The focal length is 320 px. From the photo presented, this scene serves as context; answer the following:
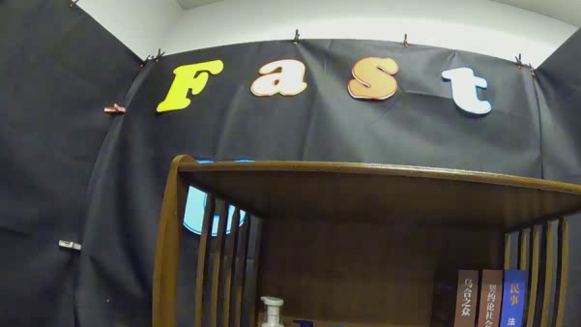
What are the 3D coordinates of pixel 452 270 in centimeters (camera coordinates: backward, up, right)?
(-43.3, -18.9, 26.1)

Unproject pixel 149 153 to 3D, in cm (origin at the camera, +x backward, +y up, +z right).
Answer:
(-125.3, 8.4, -59.4)

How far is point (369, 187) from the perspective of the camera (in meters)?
0.373

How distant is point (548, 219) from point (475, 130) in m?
0.773

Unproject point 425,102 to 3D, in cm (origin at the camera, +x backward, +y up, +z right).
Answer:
(-114.0, 29.9, 50.0)

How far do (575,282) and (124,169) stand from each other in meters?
1.727

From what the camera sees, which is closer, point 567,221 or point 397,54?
point 567,221

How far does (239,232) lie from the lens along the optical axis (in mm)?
598

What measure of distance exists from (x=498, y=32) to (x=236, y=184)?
5.601 ft

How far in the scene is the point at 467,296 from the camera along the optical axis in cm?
38.3

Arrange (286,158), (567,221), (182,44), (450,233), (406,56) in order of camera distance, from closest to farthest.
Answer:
(567,221) < (450,233) < (286,158) < (406,56) < (182,44)

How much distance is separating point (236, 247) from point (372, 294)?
292mm

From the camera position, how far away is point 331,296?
1.907 ft

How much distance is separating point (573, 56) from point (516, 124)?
0.489m

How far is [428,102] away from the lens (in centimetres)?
113.8

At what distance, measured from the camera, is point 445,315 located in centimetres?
42.2

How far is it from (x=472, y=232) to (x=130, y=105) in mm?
1547

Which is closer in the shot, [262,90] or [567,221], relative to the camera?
[567,221]

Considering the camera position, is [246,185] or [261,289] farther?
[261,289]

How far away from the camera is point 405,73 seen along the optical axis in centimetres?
122.5

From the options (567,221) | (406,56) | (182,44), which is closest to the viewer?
(567,221)

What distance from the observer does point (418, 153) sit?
3.443 ft

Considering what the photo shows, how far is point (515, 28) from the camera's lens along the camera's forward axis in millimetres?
1335
